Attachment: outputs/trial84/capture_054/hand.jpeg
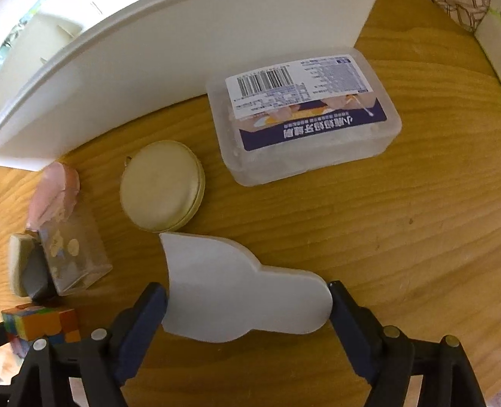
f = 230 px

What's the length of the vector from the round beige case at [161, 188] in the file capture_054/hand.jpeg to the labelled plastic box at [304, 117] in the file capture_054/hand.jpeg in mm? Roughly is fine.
That's roughly 81 mm.
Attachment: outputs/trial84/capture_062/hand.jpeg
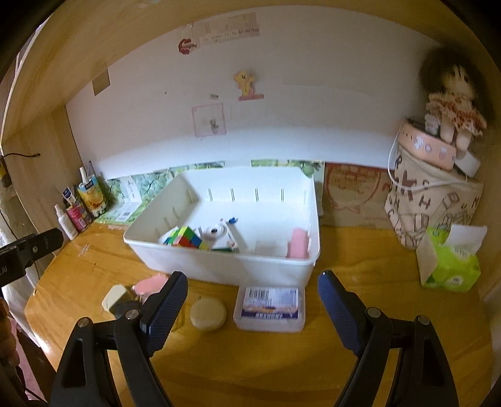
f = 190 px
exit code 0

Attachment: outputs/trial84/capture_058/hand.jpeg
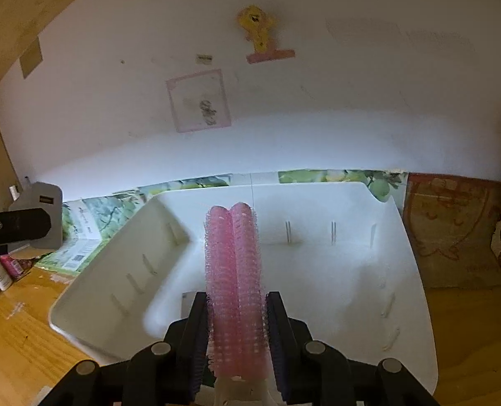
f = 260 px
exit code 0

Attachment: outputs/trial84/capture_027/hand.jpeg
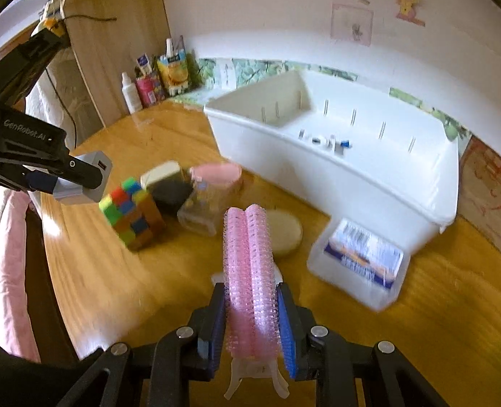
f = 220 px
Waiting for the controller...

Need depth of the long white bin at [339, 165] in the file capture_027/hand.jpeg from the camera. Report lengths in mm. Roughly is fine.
Roughly 180 mm from the viewpoint.
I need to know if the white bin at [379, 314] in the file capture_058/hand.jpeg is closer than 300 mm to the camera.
yes
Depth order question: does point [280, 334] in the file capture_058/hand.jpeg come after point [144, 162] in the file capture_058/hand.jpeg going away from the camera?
no
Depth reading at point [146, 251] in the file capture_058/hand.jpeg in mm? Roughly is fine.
Depth: 326 mm.
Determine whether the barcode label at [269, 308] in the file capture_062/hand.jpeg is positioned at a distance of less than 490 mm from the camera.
yes
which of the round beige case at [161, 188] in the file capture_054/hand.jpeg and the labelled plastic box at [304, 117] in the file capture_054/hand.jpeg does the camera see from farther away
The round beige case is further away.
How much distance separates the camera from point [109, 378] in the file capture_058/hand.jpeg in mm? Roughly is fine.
Around 57 mm.
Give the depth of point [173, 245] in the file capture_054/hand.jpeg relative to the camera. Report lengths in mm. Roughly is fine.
Estimated at 104 mm.
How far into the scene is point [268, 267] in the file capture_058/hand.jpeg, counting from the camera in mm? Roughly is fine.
I'd estimate 308 mm.
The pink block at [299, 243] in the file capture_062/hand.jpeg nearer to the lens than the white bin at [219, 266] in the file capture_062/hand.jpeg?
no
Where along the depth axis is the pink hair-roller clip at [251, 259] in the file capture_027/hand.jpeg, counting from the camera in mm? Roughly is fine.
I'd say 115 mm.
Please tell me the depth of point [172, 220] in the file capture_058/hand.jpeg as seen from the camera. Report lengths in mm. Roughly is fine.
It's about 374 mm away.
